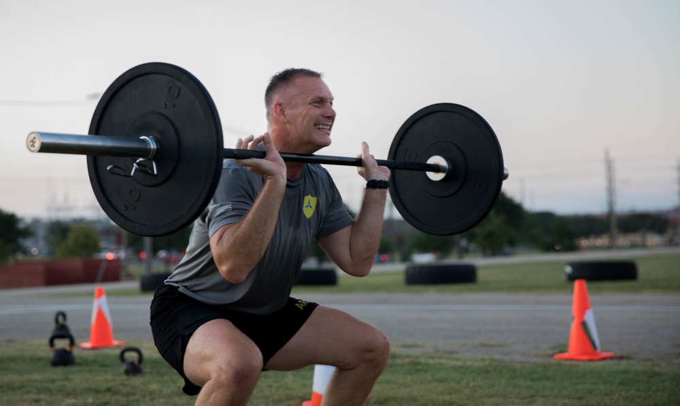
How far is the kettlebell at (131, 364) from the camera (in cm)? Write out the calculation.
Edges: (131, 346), (131, 375)
Actual size ≈ 25.2 cm
Size in pixels = 375 − 346 = 29 px
Focal length ≈ 650 px
Distance = focal length × actual size / size in pixels = 650 × 25.2 / 29 = 564.8 cm
